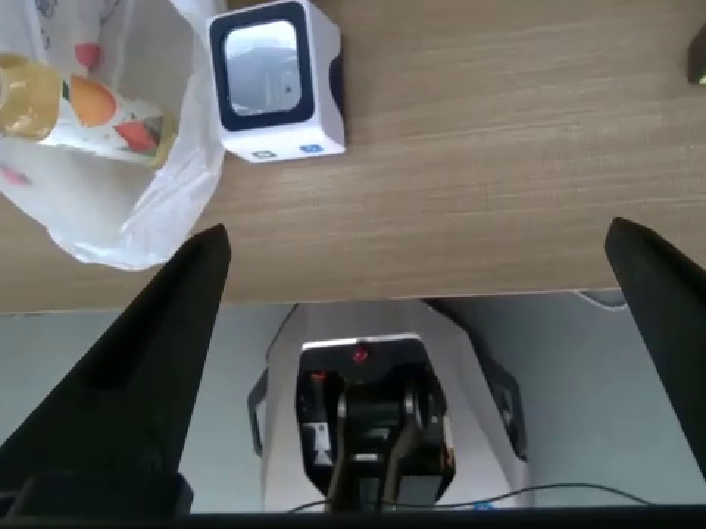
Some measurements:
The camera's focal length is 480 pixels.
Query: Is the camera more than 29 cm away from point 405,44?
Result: Yes
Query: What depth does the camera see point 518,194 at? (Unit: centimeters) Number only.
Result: 36.7
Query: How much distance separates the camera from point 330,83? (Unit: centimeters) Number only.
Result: 38.7
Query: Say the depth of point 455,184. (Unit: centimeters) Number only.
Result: 38.3
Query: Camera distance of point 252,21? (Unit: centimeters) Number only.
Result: 37.2
